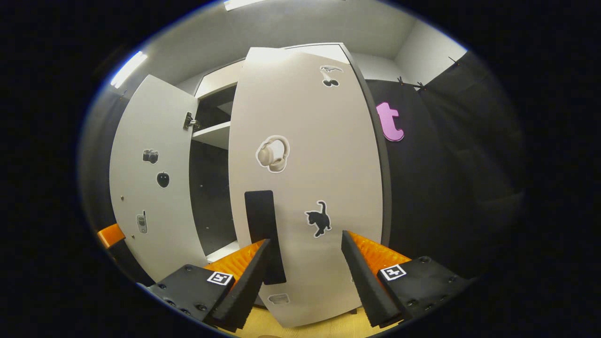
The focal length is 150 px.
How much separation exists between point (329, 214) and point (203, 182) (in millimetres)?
483

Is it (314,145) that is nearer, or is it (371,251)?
(371,251)

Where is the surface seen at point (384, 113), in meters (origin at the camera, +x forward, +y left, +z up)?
(0.780, -0.524, 0.422)

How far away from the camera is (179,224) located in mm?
330

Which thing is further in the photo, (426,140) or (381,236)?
(426,140)

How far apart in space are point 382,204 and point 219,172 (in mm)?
615

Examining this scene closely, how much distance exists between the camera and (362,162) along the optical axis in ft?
0.809

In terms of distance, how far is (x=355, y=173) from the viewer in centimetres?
24.5

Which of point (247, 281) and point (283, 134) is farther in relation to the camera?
point (283, 134)

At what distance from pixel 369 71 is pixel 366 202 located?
5.875ft

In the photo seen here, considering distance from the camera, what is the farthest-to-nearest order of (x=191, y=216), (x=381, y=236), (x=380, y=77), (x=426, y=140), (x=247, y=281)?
(x=380, y=77) > (x=426, y=140) > (x=191, y=216) > (x=381, y=236) > (x=247, y=281)

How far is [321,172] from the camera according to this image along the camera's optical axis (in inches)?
9.66

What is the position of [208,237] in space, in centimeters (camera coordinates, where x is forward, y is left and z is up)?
(46.2, 36.7, -29.3)

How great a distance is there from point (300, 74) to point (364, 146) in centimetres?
21.8

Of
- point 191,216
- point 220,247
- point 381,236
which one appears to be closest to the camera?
point 381,236

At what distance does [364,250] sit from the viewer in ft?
0.341

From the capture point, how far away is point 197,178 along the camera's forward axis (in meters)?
0.451

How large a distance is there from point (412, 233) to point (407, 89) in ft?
3.818

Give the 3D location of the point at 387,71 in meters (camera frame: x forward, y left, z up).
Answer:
(1.177, -1.026, 1.379)

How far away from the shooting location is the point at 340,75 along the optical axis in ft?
0.865

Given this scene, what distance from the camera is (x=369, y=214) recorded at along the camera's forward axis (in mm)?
238

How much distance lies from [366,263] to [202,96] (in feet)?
2.125

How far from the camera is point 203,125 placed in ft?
1.481
